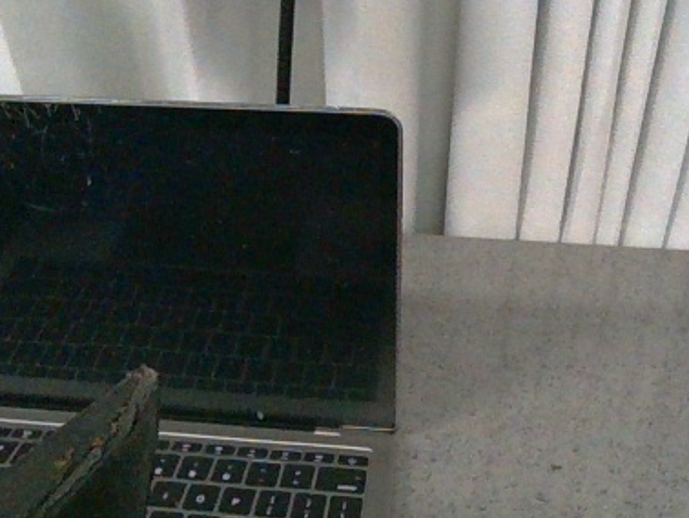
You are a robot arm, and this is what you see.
Which of pixel x=686, y=427 and pixel x=101, y=205 is the camera farther from?
=> pixel x=686, y=427
How far does pixel x=361, y=385 lie from the point of view of this shot? Roughly is fine.
=> 0.41m
depth from camera for pixel x=489, y=234
Roughly is fine.
=> 0.63m
What depth would a depth sensor at the camera report for pixel x=423, y=279? Roughly is fine.
=> 0.58m
